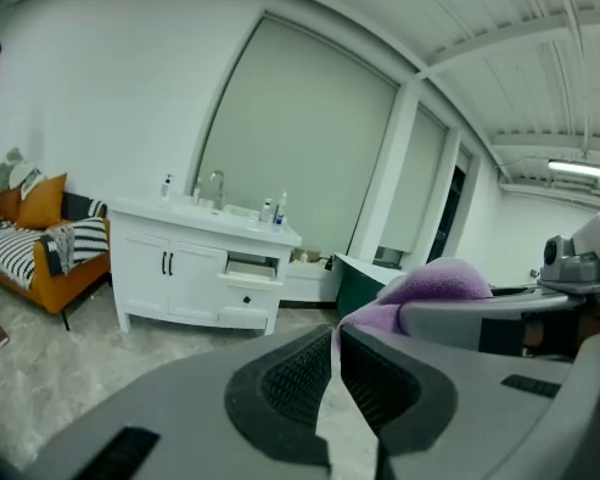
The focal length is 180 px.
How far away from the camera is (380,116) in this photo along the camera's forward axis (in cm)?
156.7

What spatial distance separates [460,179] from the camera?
86.06 inches

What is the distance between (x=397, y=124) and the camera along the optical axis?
4.880ft

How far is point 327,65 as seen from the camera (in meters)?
1.288

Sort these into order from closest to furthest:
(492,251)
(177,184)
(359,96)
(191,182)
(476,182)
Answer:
(177,184) < (191,182) < (359,96) < (476,182) < (492,251)

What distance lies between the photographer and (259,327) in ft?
3.644

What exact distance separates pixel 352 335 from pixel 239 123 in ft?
5.361

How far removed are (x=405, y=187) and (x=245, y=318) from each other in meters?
2.067

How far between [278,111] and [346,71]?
81.6 cm

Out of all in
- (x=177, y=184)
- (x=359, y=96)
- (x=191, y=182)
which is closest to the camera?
(x=177, y=184)

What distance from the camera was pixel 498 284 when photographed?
2314 millimetres

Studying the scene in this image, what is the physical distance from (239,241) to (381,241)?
64.02 inches

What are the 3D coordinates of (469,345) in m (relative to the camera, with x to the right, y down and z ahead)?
(0.080, 0.054, 0.060)

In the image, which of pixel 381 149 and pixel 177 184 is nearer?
pixel 177 184

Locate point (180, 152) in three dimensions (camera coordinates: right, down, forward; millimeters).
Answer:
(-832, -579, 1115)

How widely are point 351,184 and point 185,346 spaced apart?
1848 mm

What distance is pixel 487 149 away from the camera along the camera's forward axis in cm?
184.3

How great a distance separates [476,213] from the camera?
2203 mm

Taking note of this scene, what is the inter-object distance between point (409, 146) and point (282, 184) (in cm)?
152.3

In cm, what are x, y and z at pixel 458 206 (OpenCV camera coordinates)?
(254.3, -54.9, 228.6)

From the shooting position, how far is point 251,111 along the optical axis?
1.294m

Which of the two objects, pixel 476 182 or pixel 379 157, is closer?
pixel 379 157

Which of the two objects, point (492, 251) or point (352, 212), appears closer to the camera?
point (352, 212)
